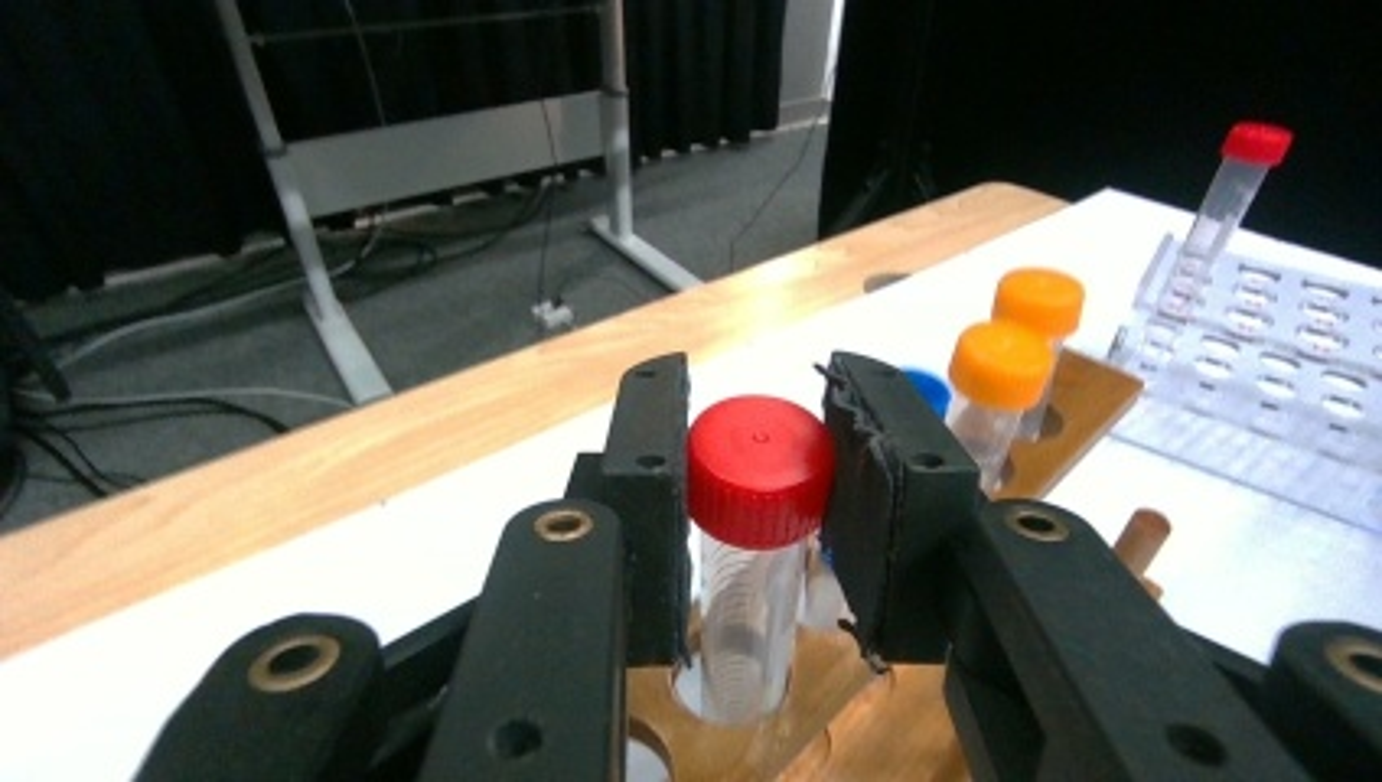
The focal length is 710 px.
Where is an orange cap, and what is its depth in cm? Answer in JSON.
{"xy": [1005, 360], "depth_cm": 15.4}
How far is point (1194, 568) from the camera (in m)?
0.27
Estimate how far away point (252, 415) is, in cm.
132.5
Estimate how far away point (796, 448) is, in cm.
9.1
